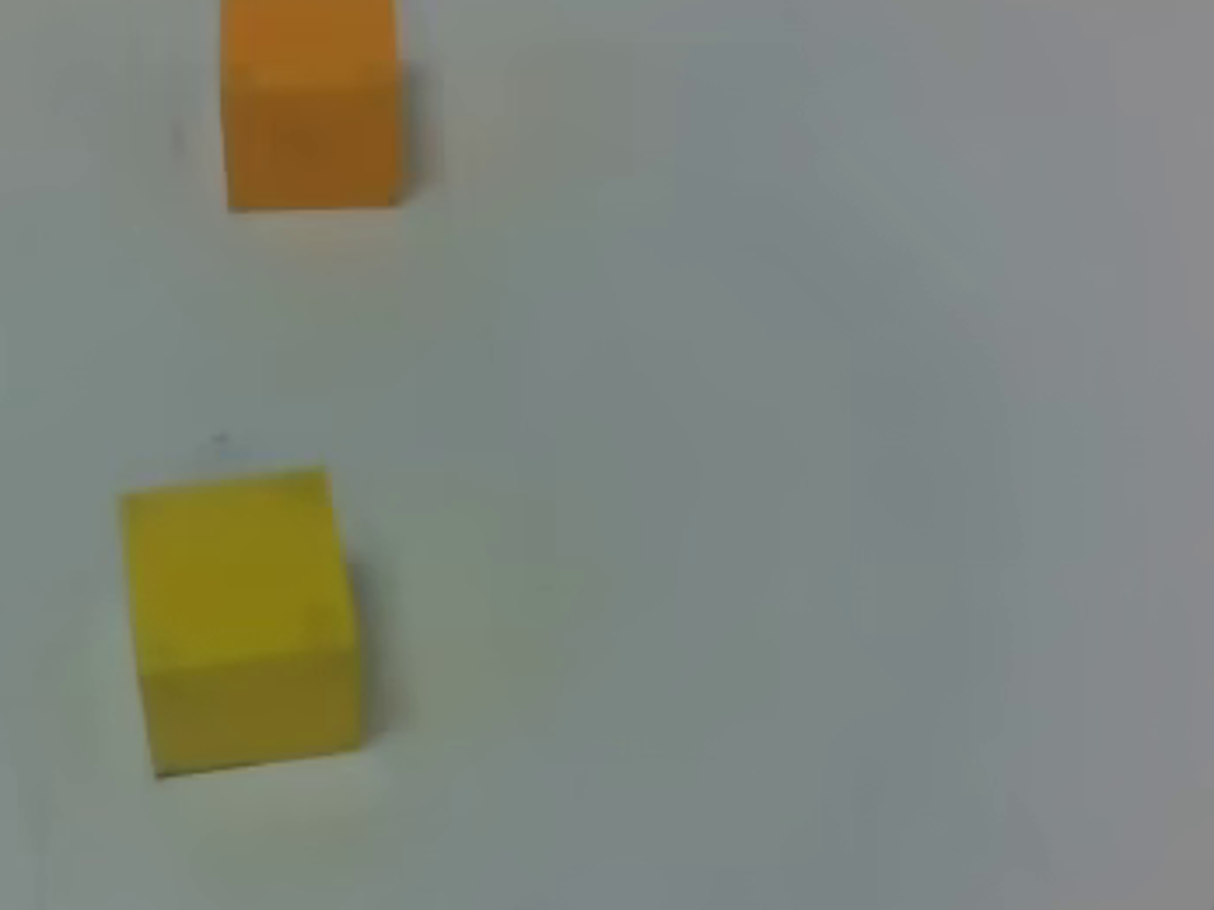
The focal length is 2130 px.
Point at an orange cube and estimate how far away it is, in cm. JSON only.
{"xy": [306, 85], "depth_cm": 46.9}
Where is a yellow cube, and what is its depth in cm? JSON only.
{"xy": [246, 617], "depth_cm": 38.2}
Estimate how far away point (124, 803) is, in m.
0.405
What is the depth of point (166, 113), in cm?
52.6
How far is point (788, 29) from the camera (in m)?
0.549
